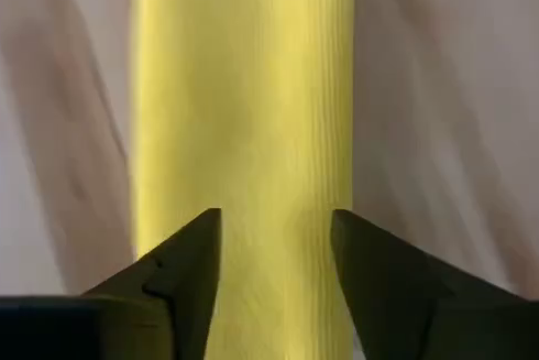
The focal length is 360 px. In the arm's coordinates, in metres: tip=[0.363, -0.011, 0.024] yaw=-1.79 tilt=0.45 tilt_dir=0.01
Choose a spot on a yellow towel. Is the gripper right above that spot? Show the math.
Yellow towel: at (243, 42)
Going straight down, the gripper lands at: (284, 221)
Error right in the picture ≈ -0.016 m
Error up in the picture ≈ 0.072 m
Picture right, in the arm's axes = (cos(yaw), sin(yaw)) = (cos(-1.79), sin(-1.79)) = (-0.217, -0.976)
Picture up, in the arm's axes = (-sin(yaw), cos(yaw)) = (0.976, -0.217)
Move = error right × picture right + error up × picture up = -0.016 × (-0.217, -0.976) + 0.072 × (0.976, -0.217) = (0.074, 0.000) m
Target = tip + move = (0.363, -0.011) + (0.074, 0.000) = (0.437, -0.011) m
Length of the move = √(0.074² + 0.000²) = 0.074 m
Lined up (within 0.02 m)? 0.074 ≥ 0.02, so no
